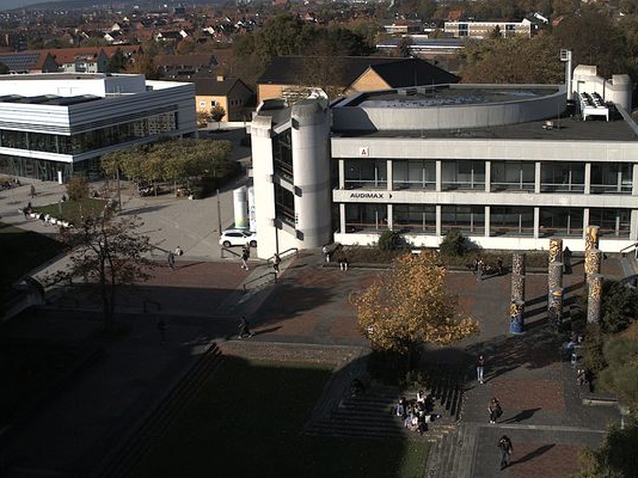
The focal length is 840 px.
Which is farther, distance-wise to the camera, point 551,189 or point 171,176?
point 171,176

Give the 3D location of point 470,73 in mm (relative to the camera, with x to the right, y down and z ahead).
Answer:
(14224, -15574, 78601)

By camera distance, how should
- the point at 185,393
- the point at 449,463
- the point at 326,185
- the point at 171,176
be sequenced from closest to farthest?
the point at 449,463 → the point at 185,393 → the point at 326,185 → the point at 171,176

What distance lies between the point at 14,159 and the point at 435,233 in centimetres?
4217

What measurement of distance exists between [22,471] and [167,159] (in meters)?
37.1

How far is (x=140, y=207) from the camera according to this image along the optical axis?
192 ft

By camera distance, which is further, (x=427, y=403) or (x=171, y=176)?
(x=171, y=176)

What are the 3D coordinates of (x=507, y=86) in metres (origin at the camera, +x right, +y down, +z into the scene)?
(13.25, -10.72, 58.80)

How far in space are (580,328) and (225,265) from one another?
19.2 m

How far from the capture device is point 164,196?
201 feet

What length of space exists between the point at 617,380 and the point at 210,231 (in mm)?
30163

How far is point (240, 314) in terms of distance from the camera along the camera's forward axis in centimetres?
3694

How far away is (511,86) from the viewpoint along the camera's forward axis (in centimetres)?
5864

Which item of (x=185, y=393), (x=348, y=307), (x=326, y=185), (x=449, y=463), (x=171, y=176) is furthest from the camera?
(x=171, y=176)

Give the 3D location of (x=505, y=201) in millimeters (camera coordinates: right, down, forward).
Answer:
(9677, -1948, 43311)

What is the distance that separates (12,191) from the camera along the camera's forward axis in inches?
2596

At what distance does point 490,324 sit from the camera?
114 feet

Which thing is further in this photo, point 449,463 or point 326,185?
point 326,185

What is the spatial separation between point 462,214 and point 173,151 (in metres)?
26.0

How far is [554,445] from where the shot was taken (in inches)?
1007

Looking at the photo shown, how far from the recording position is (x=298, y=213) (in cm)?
4468

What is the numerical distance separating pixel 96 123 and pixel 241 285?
107 feet

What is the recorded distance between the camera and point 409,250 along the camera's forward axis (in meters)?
44.3
